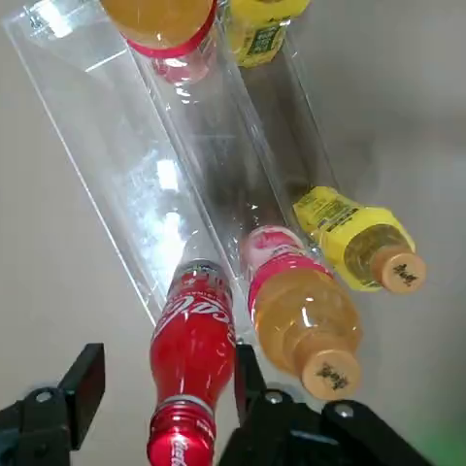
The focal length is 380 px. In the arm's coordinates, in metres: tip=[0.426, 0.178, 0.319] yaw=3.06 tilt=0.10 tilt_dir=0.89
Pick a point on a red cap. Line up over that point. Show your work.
Red cap: pixel (182, 446)
Going straight down, the gripper lands at: (192, 269)
Gap right in the picture ≈ 0.005 m (measured parallel to the ground, though from here the point appears left of the landing spot)
Gap up in the picture ≈ -0.028 m
Picture right, in the arm's axes = (cos(yaw), sin(yaw)) = (cos(3.06), sin(3.06)) = (-0.997, 0.082)
Picture up, in the arm's axes = (-sin(yaw), cos(yaw)) = (-0.082, -0.997)
Move = gap right · picture right + gap up · picture up = 0.005 · (-0.997, 0.082) + (-0.028) · (-0.082, -0.997) = (-0.003, 0.028) m
Goal = tip + move = (0.426, 0.178) + (-0.003, 0.028) = (0.423, 0.206) m
Length of the move = √((-0.003)² + 0.028²) = 0.028 m
Already lined up (within 0.02 m)? 0.028 ≥ 0.02, so no
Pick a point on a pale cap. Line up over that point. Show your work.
Pale cap: pixel (330, 373)
Going straight down, the gripper lands at: (192, 269)
Gap right in the picture ≈ 0.075 m
Gap up in the picture ≈ -0.022 m
Picture right, in the arm's axes = (cos(yaw), sin(yaw)) = (cos(3.06), sin(3.06)) = (-0.997, 0.082)
Picture up, in the arm's axes = (-sin(yaw), cos(yaw)) = (-0.082, -0.997)
Move = gap right · picture right + gap up · picture up = 0.075 · (-0.997, 0.082) + (-0.022) · (-0.082, -0.997) = (-0.073, 0.028) m
Goal = tip + move = (0.426, 0.178) + (-0.073, 0.028) = (0.353, 0.206) m
Length of the move = √((-0.073)² + 0.028²) = 0.078 m
Already lined up (within 0.02 m)? 0.078 ≥ 0.02, so no
